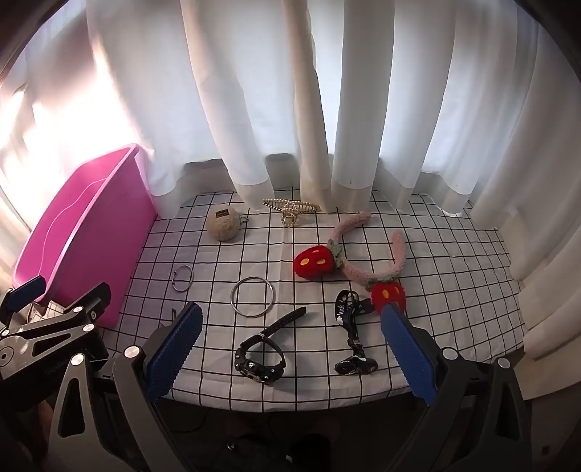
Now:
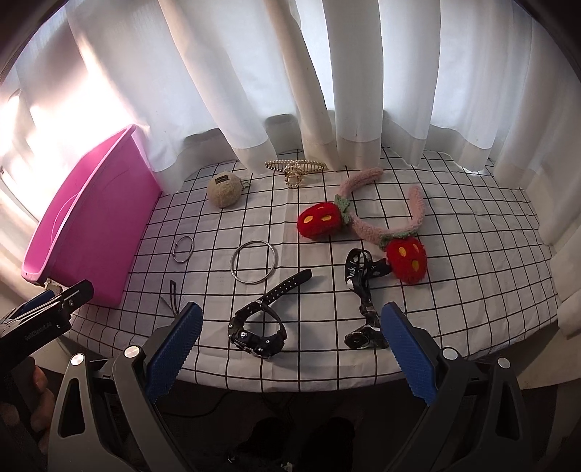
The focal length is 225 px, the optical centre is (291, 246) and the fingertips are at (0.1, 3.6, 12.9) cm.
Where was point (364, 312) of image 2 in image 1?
[351, 344]
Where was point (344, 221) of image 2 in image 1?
[336, 265]
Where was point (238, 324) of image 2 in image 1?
[243, 354]
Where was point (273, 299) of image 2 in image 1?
[272, 332]
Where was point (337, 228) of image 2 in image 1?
[329, 271]
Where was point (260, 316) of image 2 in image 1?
[260, 346]
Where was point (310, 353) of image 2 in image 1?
[305, 378]
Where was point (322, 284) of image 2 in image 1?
[315, 319]
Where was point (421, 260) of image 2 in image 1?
[401, 301]
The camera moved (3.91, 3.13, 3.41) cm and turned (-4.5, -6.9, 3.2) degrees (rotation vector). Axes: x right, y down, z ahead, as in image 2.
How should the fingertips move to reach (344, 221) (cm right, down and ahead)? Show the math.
In image 1: (336, 265)
Lens distortion: small
Corrected for the turn = (336, 265) rotated by (4.5, 6.9, -3.2) degrees = (365, 244)
Parallax in y = 244 - 221 = 23 px
Pixels from centre = 244 - 246 = -2 px
Depth = (focal length * move down - pixels from centre * move ahead) / parallax = (225 * 3.13 - (-2) * 3.41) / 23 = (704.25 - (-6.82)) / 23 = 711.07 / 23 = 30.9 cm
Right of the camera ≈ 7.5 cm
Down from the camera ≈ -3.5 cm
Offset = (right, down, depth) - fingertips = (7.5, -3.5, 30.9) - (0.1, 3.6, 12.9) = (7.4, -7.1, 18.0) cm
Between the fingers? no
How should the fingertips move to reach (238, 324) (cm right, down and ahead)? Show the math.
In image 1: (243, 354)
Lens distortion: noticeable, but triangulation still works here
Corrected for the turn = (243, 354) rotated by (4.5, 6.9, -3.2) degrees = (277, 333)
Parallax in x = 277 - 238 = 39 px
Pixels from centre = 277 - 291 = -14 px
Depth = (focal length * move right - pixels from centre * move ahead) / parallax = (225 * 3.91 - (-14) * 3.41) / 39 = (879.75 - (-47.74)) / 39 = 927.49 / 39 = 23.8 cm
Right of the camera ≈ -6.0 cm
Down from the camera ≈ 8.8 cm
Offset = (right, down, depth) - fingertips = (-6.0, 8.8, 23.8) - (0.1, 3.6, 12.9) = (-6.1, 5.2, 10.9) cm
Between the fingers? no
